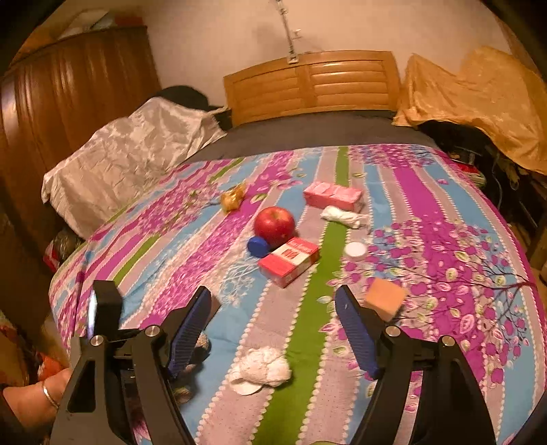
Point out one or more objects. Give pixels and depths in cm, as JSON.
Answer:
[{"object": "orange sponge cube", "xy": [385, 298], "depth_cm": 21.6}, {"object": "white cap", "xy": [356, 250], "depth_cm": 32.5}, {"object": "gold wrapper", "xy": [232, 199], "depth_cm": 53.3}, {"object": "blue cap", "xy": [258, 246], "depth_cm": 36.2}, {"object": "wooden headboard", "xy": [311, 86], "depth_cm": 136.8}, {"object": "pink tissue pack", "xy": [333, 195], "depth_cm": 43.5}]

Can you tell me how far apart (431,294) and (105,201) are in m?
1.488

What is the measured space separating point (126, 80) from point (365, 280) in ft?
8.128

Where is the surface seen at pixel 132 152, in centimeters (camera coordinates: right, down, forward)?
(-97.2, -56.4, 114.0)

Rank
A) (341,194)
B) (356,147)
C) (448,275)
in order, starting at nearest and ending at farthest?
1. (448,275)
2. (341,194)
3. (356,147)

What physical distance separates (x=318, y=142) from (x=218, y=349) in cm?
89.7

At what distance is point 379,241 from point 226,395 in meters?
0.331

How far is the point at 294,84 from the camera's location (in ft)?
4.597

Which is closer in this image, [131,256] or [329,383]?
[329,383]

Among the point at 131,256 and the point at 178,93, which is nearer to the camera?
the point at 131,256

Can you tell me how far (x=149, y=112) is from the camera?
132.2 cm

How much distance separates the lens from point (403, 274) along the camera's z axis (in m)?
0.264

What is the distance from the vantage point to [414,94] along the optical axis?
2.775ft

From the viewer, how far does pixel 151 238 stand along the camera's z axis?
1.726 feet

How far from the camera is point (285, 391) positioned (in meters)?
0.185

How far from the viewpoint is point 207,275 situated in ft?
1.177

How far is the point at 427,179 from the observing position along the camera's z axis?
456 millimetres

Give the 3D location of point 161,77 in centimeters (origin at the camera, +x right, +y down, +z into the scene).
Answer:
(-125.5, -176.2, 163.6)
